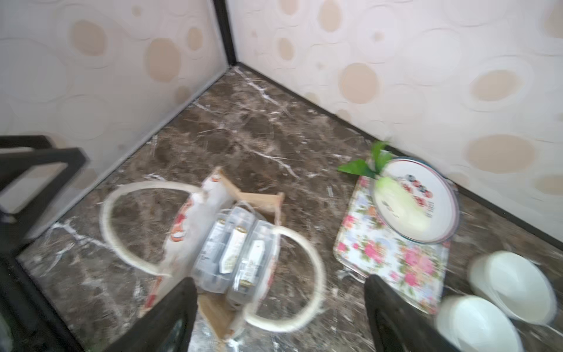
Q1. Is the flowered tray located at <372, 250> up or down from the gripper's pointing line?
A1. down

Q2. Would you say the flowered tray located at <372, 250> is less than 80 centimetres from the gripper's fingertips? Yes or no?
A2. yes

